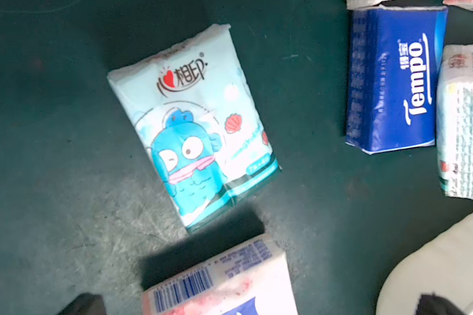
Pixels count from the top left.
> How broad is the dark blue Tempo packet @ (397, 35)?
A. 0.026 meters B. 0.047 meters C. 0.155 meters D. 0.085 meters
B
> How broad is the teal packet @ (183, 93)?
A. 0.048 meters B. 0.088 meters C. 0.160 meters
A
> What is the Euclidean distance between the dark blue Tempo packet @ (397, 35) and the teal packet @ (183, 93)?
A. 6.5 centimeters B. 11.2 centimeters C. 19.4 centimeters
B
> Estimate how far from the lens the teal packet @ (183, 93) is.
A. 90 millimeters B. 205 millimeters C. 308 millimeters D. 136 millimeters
D
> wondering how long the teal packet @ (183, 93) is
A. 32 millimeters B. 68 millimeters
B
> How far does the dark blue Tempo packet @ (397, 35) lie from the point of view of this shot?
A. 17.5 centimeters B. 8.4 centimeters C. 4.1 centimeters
A
